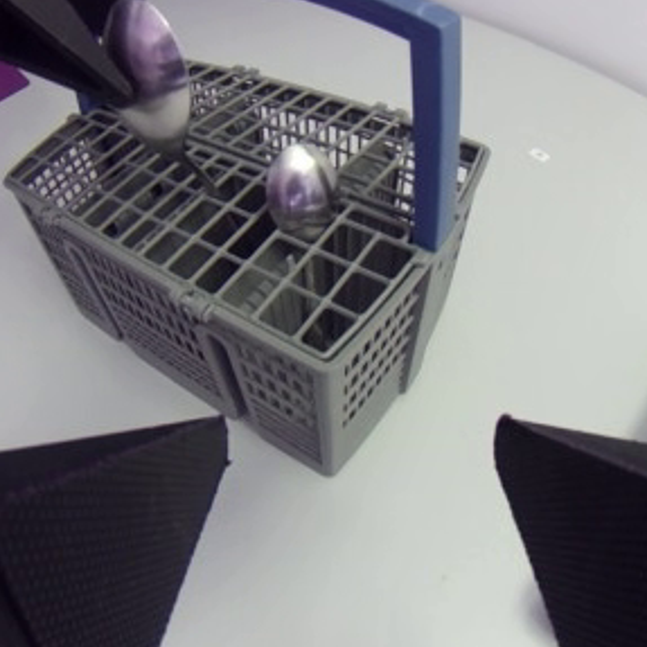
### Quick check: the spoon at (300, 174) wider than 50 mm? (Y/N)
N.

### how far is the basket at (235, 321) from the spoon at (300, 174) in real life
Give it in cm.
My estimate is 6.9 cm.

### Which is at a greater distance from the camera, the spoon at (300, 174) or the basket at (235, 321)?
Farther: the spoon

